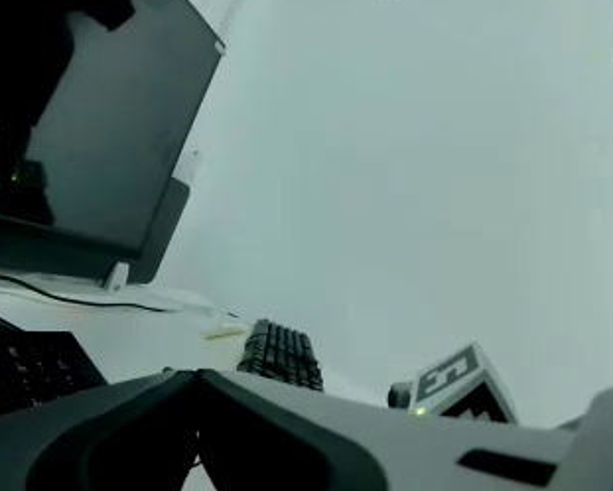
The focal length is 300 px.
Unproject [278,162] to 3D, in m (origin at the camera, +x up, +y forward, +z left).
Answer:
(0.243, 0.864, 0.074)

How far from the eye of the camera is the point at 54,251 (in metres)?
0.341

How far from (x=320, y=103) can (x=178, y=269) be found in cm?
67.5

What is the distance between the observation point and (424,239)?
0.767 metres

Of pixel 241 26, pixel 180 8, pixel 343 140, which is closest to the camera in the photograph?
pixel 180 8

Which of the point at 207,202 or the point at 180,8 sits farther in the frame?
the point at 207,202

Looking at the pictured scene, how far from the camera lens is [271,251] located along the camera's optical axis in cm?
83.3

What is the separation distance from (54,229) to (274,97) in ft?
2.682

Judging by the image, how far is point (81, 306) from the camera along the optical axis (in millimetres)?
339

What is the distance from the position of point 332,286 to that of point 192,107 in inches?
21.94

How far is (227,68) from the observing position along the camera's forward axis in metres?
0.667

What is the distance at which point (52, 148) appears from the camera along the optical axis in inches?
8.46

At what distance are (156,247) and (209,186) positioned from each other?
0.391 m

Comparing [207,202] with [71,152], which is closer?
[71,152]

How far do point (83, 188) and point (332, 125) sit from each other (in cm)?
72.6

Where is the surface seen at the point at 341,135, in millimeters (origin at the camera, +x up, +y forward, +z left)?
(308, 842, -110)

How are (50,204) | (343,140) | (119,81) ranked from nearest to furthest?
(50,204) < (119,81) < (343,140)

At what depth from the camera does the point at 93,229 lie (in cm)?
29.3

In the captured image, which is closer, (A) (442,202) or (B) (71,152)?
(B) (71,152)

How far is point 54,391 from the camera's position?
150mm

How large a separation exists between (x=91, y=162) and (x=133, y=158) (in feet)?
0.196

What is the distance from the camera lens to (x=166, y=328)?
1.477ft

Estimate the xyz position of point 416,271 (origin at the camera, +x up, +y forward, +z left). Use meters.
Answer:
(-0.062, 0.760, -0.272)
